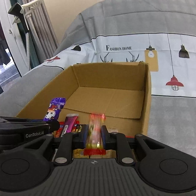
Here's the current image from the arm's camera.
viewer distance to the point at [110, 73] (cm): 37.3
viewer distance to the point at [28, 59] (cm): 64.9
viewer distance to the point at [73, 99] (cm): 40.6
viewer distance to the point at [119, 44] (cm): 50.6
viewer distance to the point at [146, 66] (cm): 29.9
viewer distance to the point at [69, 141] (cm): 7.9
